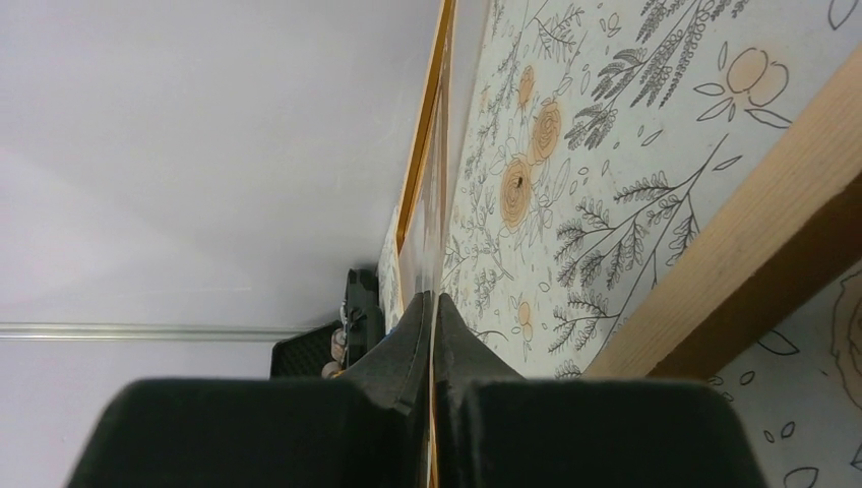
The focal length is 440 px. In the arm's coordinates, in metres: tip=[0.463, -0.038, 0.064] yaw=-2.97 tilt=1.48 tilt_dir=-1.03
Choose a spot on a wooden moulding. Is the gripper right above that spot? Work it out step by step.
Wooden moulding: pixel (777, 246)
Going straight down, the gripper lands at: (591, 310)
Offset right in the picture: about 0.088 m
Offset up in the picture: about -0.004 m
Picture right, in the arm's axes = (cos(yaw), sin(yaw)) = (cos(-2.97), sin(-2.97)) = (-0.985, -0.171)
Picture up, in the arm's axes = (-sin(yaw), cos(yaw)) = (0.171, -0.985)
Move = offset right * picture right + offset up * picture up = 0.088 * (-0.985, -0.171) + (-0.004) * (0.171, -0.985) = (-0.087, -0.011) m
Goal = tip + move = (0.463, -0.038) + (-0.087, -0.011) = (0.376, -0.049) m
Length of the move = sqrt((-0.087)^2 + (-0.011)^2) = 0.088 m
Lined up (within 0.02 m)? 0.088 >= 0.02, so no
